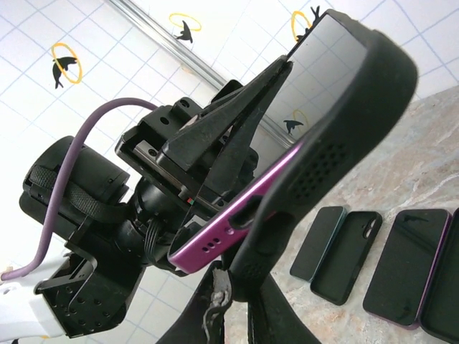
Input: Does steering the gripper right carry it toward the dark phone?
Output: yep
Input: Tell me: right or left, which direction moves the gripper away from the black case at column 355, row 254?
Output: left
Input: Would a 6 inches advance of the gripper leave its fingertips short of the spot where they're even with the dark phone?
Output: yep
